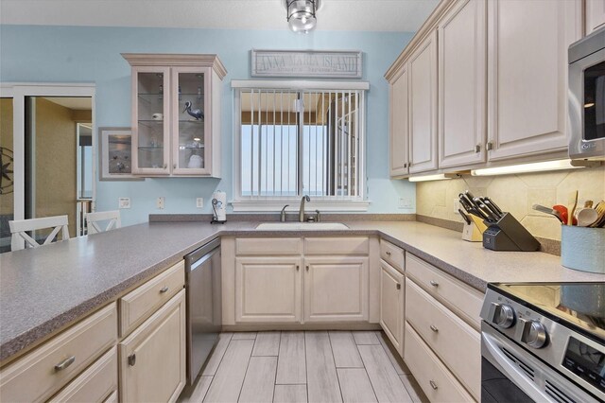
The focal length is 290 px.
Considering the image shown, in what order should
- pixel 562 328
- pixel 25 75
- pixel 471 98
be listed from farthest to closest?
pixel 25 75 > pixel 471 98 > pixel 562 328

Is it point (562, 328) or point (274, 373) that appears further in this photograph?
point (274, 373)

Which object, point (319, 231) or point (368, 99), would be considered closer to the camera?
point (319, 231)

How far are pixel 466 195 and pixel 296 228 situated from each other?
1.37 meters

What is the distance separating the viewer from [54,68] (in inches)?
109

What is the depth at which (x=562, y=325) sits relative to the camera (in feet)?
2.29

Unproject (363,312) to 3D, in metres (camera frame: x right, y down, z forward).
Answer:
(0.49, 0.90, 2.34)

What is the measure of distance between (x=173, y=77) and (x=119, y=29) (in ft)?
3.12

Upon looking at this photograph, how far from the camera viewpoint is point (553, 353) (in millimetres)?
715

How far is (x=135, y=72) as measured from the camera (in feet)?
8.04

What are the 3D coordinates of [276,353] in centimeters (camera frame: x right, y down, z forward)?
(-19, 109, 208)

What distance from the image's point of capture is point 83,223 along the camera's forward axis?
352 cm

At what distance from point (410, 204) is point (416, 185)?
198 mm

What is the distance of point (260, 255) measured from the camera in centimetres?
230

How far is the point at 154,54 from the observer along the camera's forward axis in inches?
96.0

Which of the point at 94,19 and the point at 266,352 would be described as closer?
the point at 266,352

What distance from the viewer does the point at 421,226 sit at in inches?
98.1

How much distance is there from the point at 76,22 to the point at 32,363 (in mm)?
3276

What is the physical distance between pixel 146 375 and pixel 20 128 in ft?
9.70

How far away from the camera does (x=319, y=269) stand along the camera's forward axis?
2307mm

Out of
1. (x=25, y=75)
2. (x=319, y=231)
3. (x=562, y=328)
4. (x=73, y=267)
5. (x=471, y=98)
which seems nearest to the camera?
(x=562, y=328)

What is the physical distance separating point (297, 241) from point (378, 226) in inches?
28.8

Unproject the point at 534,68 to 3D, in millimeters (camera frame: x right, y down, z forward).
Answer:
(922, -528, 1151)
